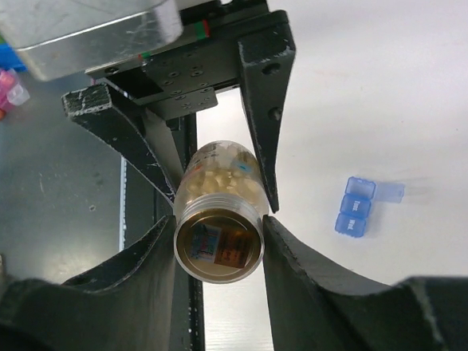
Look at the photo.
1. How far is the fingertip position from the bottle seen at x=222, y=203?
0.7 inches
